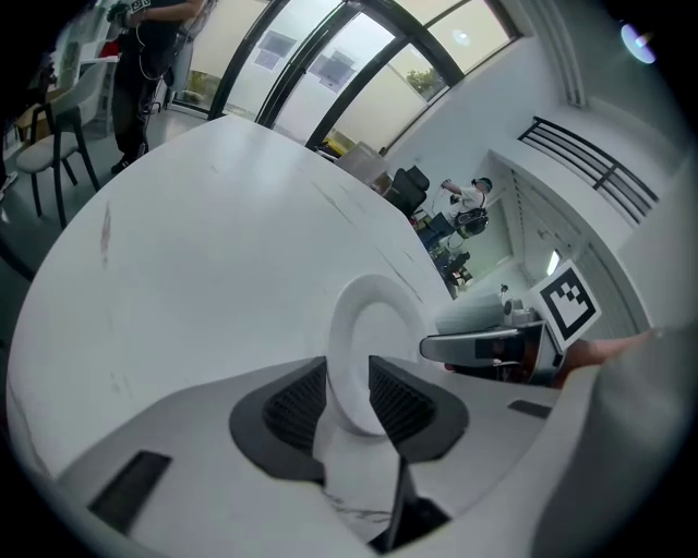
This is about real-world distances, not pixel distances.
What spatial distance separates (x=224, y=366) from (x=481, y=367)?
22.4 cm

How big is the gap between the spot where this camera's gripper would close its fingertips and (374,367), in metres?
0.020

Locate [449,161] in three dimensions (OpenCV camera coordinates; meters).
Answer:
(1.685, -1.900, 2.107)

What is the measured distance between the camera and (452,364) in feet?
0.509

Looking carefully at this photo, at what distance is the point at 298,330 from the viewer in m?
0.126

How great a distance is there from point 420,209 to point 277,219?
2.928 metres

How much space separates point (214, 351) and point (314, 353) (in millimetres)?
73

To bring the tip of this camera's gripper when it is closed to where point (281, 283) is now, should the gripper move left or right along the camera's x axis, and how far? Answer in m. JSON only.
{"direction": "left", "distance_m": 0.066}

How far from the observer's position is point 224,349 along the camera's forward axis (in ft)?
0.282

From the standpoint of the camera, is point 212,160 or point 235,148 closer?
point 212,160

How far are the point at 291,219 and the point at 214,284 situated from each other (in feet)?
0.408

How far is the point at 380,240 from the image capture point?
1.086 feet

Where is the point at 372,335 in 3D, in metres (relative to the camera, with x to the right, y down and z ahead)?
(0.024, 0.054, 0.147)

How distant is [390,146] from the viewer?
2150 millimetres

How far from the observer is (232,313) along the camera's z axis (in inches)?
3.98

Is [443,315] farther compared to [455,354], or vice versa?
[443,315]

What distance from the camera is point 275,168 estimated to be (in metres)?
0.237

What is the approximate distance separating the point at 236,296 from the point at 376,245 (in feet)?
0.830

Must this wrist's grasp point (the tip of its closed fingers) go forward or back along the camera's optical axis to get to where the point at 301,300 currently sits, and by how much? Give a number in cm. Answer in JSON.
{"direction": "forward", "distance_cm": 3.4}

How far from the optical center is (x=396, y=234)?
1.404 ft

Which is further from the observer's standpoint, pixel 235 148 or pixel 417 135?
pixel 417 135

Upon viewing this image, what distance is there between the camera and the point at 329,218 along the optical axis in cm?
25.2

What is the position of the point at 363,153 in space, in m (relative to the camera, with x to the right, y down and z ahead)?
(0.172, -1.293, 1.464)

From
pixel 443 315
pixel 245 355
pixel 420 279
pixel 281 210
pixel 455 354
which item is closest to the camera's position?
pixel 245 355

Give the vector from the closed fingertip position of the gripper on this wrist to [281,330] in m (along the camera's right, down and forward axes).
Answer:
(-0.058, -0.012, 0.008)

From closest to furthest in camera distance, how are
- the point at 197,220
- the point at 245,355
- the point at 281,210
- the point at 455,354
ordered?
the point at 245,355
the point at 197,220
the point at 455,354
the point at 281,210

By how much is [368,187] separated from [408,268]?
358 mm
